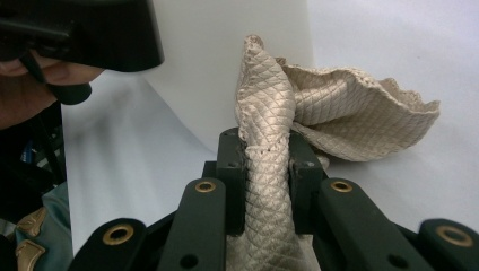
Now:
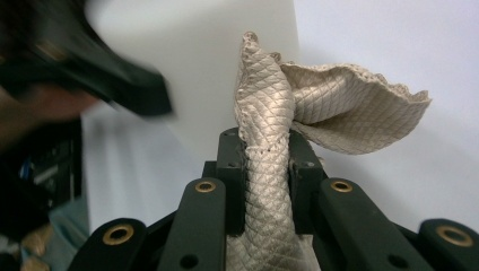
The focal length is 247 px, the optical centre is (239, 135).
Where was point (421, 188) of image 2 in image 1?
[436, 144]
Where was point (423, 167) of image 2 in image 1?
[438, 121]
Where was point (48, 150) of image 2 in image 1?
[48, 134]
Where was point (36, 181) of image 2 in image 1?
[40, 164]
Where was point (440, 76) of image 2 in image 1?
[460, 14]
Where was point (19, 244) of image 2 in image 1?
[15, 226]
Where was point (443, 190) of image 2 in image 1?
[463, 145]
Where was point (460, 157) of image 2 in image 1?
out of view
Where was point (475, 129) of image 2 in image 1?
out of view
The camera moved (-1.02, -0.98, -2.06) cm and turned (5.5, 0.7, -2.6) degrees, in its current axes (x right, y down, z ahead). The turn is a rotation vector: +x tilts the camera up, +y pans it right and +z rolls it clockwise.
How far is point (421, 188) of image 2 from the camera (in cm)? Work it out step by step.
In image 1: (436, 144)
Lens distortion: small
Corrected for the turn = (436, 144) rotated by (-5.5, -0.7, 2.6) degrees = (432, 177)
Parallax in x = 432 − 421 = 11 px
Pixels from centre = 432 − 239 = 193 px
Depth = (focal length × move right − pixels from centre × move ahead) / parallax = (247 × (-1.02) − 193 × (-2.06)) / 11 = (-251.94 − (-397.58)) / 11 = 145.64 / 11 = 13.2 cm
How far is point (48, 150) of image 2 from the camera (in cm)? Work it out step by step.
In image 1: (48, 134)
Lens distortion: small
Corrected for the turn = (48, 134) rotated by (-5.5, -0.7, 2.6) degrees = (42, 149)
Parallax in x = 42 − 48 = -6 px, too small to triangulate
Depth by eye ≈ 141.2 cm
